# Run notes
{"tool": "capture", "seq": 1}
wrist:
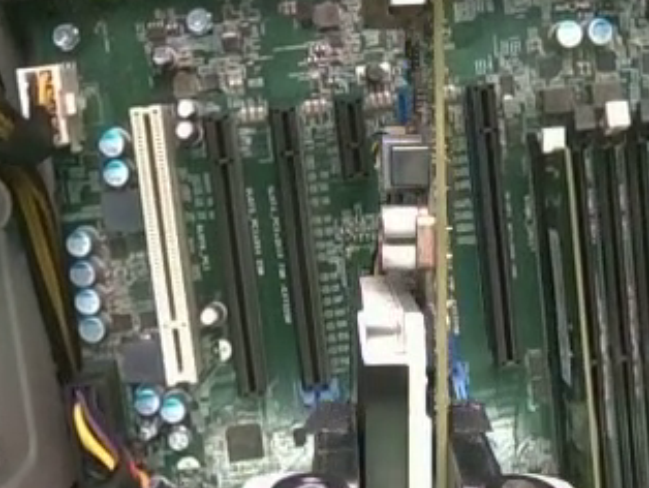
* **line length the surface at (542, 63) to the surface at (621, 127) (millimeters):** 33
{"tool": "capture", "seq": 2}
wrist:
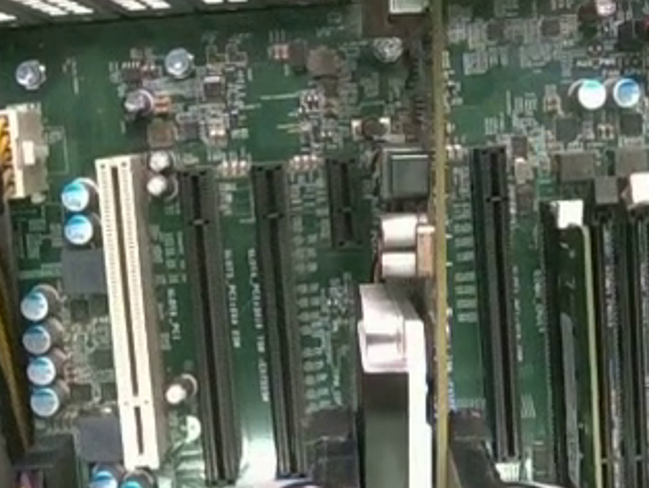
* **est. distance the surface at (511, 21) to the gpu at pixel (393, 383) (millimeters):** 134
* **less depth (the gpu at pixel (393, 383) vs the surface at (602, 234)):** gpu at pixel (393, 383)
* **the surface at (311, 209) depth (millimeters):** 234
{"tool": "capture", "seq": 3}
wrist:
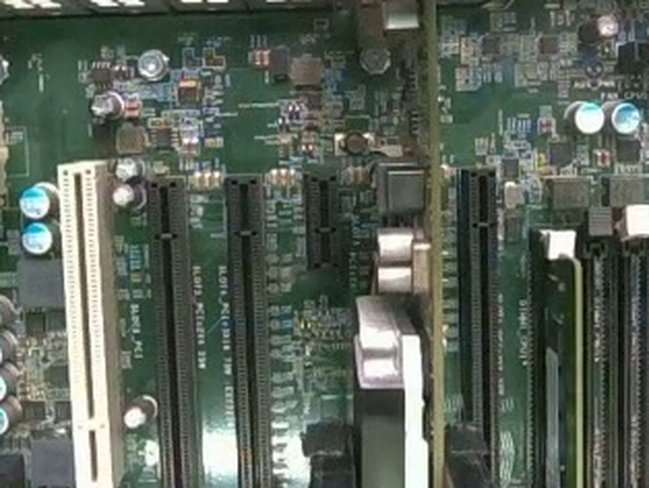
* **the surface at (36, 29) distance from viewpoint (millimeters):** 213
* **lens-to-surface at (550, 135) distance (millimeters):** 217
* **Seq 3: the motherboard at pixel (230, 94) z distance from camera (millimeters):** 215
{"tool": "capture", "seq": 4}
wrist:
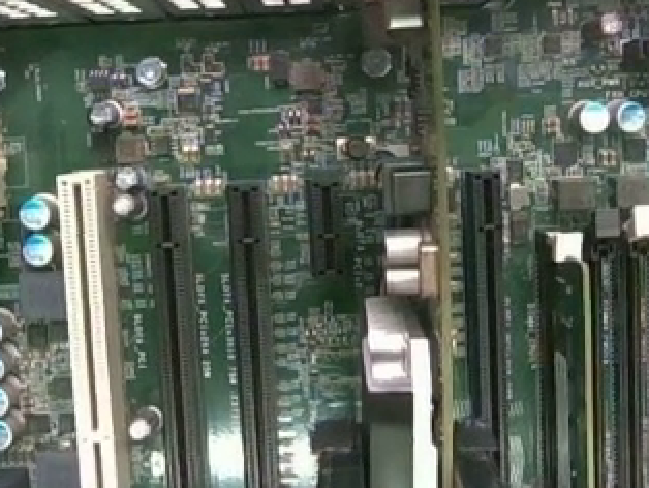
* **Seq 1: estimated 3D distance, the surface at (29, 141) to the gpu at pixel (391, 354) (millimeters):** 113
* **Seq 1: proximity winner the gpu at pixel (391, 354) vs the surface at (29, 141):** gpu at pixel (391, 354)
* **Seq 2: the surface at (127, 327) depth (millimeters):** 227
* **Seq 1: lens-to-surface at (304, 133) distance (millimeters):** 258
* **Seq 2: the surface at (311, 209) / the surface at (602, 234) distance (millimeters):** 84
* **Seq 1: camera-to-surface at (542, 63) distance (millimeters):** 254
